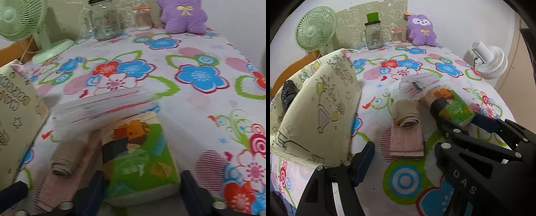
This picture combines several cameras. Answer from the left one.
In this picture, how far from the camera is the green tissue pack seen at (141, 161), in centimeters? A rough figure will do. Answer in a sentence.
The green tissue pack seen at (141, 161) appears at a camera distance of 11cm.

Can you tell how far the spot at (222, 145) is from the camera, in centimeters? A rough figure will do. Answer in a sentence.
The range from the camera to the spot at (222, 145) is 13cm.

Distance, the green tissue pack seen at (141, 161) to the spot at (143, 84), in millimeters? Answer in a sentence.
The green tissue pack seen at (141, 161) and the spot at (143, 84) are 140mm apart.

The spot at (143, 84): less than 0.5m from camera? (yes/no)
Yes

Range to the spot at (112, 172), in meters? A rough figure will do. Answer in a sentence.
The depth of the spot at (112, 172) is 0.11m.

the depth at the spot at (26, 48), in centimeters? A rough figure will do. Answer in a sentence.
The camera is separated from the spot at (26, 48) by 58cm.

